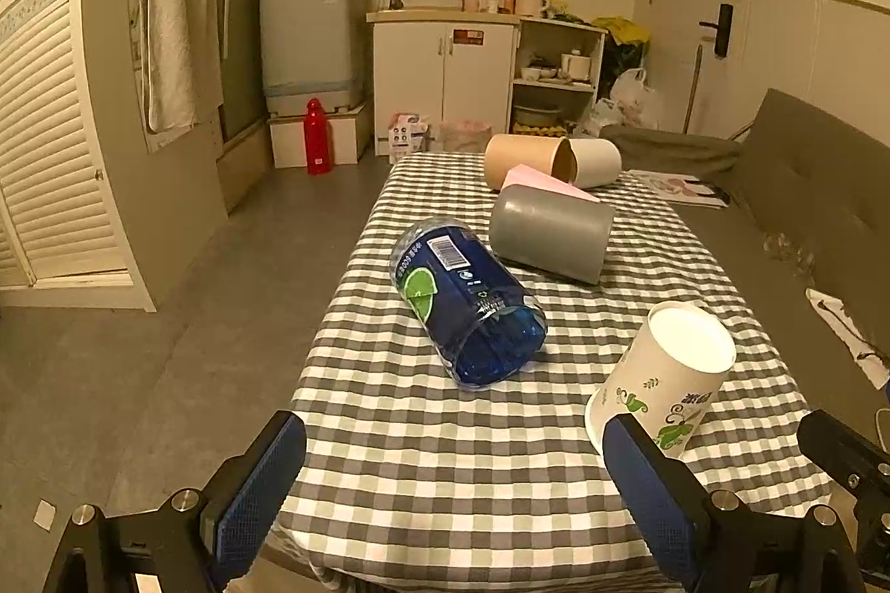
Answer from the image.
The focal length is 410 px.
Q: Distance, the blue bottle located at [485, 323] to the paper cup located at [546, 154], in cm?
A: 28.2
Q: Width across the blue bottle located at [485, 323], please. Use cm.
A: 5.9
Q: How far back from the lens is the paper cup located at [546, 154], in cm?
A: 41.8
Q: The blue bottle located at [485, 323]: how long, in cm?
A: 11.9
